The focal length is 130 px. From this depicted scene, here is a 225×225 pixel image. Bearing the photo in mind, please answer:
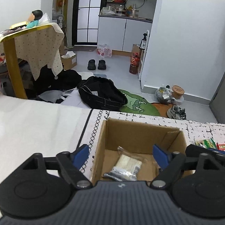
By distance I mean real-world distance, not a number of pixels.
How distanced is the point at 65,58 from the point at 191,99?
166.8cm

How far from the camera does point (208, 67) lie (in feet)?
3.433

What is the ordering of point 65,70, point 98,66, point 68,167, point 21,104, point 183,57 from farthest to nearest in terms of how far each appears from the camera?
point 98,66 → point 65,70 → point 183,57 → point 21,104 → point 68,167

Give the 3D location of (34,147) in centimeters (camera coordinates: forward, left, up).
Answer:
(27.7, 20.3, -8.9)

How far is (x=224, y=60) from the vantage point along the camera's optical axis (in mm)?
916

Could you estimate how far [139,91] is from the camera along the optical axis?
4.502ft

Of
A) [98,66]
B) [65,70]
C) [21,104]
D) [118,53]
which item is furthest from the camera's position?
[118,53]

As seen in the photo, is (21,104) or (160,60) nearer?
(21,104)

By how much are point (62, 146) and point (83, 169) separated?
8.0 centimetres

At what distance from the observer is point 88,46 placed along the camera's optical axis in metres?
2.659

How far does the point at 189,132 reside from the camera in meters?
0.347

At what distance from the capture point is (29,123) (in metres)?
0.331

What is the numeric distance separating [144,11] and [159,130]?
273.7 cm

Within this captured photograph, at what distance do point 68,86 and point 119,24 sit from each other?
5.136 feet

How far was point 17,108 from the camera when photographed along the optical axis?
371 mm

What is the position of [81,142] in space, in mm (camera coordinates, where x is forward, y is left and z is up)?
(307, 77, -75)

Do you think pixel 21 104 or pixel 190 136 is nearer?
pixel 190 136

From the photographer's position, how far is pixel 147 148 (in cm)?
27.0

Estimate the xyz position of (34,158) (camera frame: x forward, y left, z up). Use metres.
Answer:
(0.081, 0.060, -0.035)

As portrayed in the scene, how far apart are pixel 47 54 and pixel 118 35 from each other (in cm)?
169.8

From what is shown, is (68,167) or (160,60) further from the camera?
(160,60)

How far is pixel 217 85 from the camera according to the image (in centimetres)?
113.1
